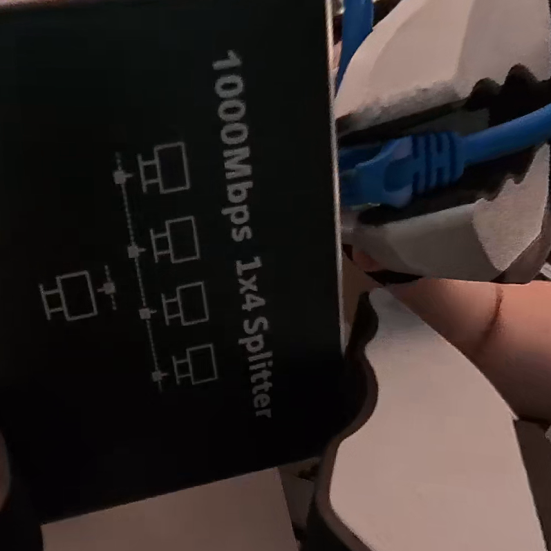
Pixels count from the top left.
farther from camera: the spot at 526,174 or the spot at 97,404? The spot at 526,174
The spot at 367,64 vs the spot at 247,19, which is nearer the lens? The spot at 247,19
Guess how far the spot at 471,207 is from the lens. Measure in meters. 0.122 m
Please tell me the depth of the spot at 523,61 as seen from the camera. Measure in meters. 0.146 m
